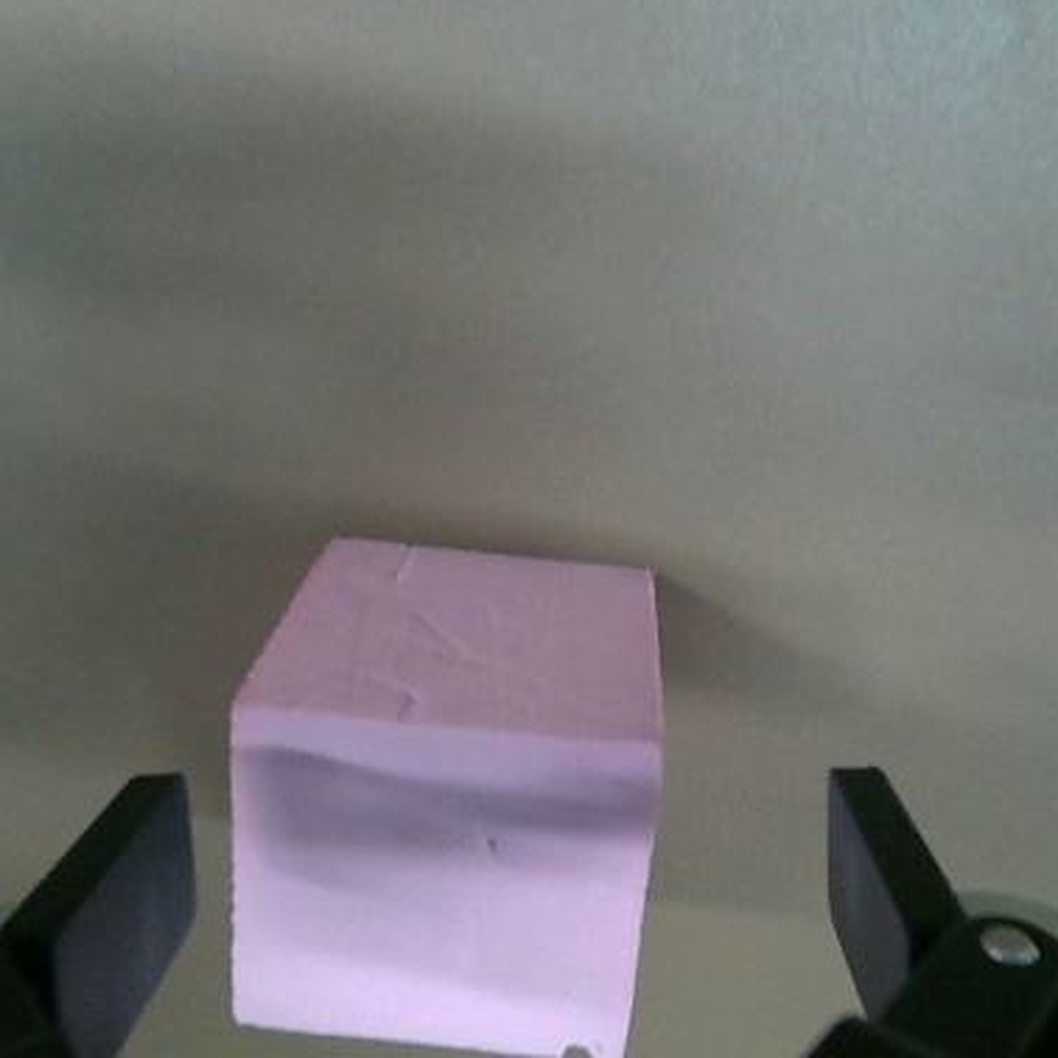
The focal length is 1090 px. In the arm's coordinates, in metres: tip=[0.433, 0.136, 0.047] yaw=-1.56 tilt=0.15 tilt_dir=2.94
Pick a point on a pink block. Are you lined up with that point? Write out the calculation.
Pink block: at (449, 715)
Spot straight below the gripper: (512, 785)
Gap right in the image ≈ -0.008 m
Gap up in the image ≈ 0.017 m
Image right, in the arm's axes = (cos(yaw), sin(yaw)) = (cos(-1.56), sin(-1.56)) = (0.011, -1.000)
Image up, in the arm's axes = (-sin(yaw), cos(yaw)) = (1.000, 0.011)
Move = gap right * image right + gap up * image up = -0.008 * (0.011, -1.000) + 0.017 * (1.000, 0.011) = (0.017, 0.008) m
Goal = tip + move = (0.433, 0.136) + (0.017, 0.008) = (0.450, 0.144) m
Length of the move = sqrt(0.017^2 + 0.008^2) = 0.019 m
Lined up (within 0.02 m)? 0.019 < 0.02, so yes
